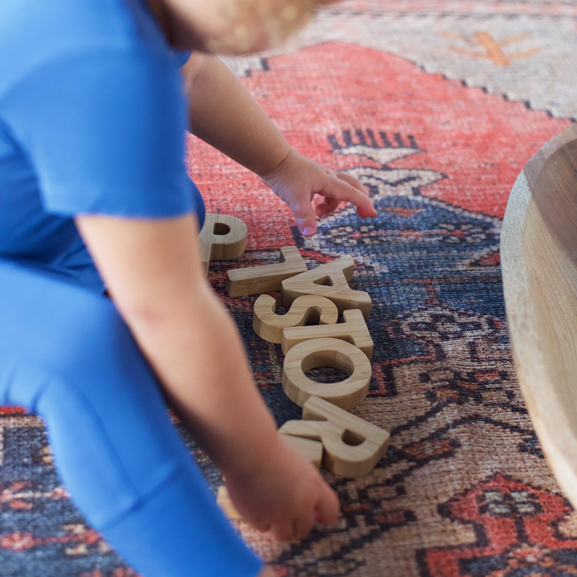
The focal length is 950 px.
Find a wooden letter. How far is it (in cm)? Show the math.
Location: (340, 438)
Endpoints: (303, 416), (379, 459)
Apparent span = √((379 - 303)² + (459 - 416)²) = 87 px
True span ≈ 6.1 cm
Distance from the camera = focal length · true span / apparent span = 950 · 6.1 / 87 = 66.6 cm
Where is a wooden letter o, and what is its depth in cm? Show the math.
Location: (326, 357)
Endpoints: (283, 368), (369, 376)
Apparent span = √((369 - 283)² + (376 - 368)²) = 86 px
True span ≈ 6.5 cm
Distance from the camera = focal length · true span / apparent span = 950 · 6.5 / 86 = 71.8 cm
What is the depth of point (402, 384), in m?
0.734
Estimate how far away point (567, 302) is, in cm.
68.4
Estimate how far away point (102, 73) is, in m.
0.505
